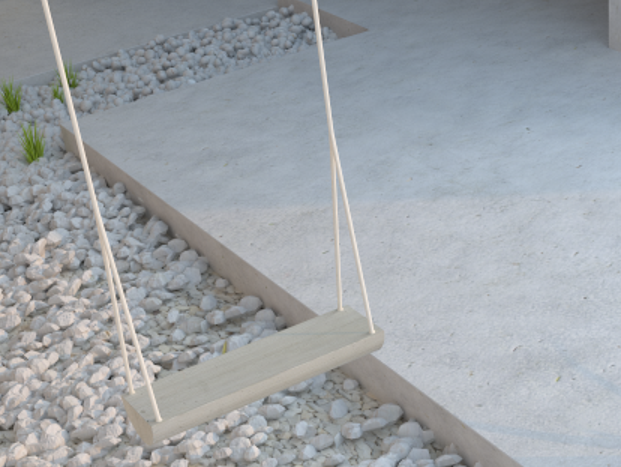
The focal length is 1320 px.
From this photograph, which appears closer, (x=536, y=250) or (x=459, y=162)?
(x=536, y=250)

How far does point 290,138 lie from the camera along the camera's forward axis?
13.6 ft

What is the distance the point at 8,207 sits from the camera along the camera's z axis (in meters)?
4.18

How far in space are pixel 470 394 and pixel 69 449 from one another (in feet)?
2.94

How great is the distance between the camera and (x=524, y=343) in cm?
291

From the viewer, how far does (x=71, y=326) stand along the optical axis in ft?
11.1

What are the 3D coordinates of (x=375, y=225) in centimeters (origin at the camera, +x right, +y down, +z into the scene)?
(17, -2, 353)

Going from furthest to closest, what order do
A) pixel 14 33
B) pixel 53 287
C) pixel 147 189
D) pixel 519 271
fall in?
1. pixel 14 33
2. pixel 147 189
3. pixel 53 287
4. pixel 519 271

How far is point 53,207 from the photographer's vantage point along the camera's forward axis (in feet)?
13.4

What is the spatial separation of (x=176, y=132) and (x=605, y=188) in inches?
55.8

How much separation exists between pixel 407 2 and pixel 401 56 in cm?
59

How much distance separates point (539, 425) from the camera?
262 cm

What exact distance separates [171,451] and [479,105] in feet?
5.82

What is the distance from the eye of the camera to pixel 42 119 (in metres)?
4.78

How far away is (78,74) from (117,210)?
1.28 metres

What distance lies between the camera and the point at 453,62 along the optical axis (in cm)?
456

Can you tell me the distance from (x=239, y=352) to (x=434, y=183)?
1.46 metres

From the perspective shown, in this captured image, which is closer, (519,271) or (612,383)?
(612,383)

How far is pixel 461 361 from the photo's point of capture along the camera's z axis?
2.88 meters

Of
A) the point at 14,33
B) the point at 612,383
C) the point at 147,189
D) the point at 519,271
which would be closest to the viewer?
the point at 612,383

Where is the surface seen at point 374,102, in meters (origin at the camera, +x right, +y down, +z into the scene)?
(0.20, -0.40, 4.32)

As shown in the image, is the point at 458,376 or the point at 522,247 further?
the point at 522,247

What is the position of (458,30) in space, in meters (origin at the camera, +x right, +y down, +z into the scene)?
(0.53, -0.70, 4.84)
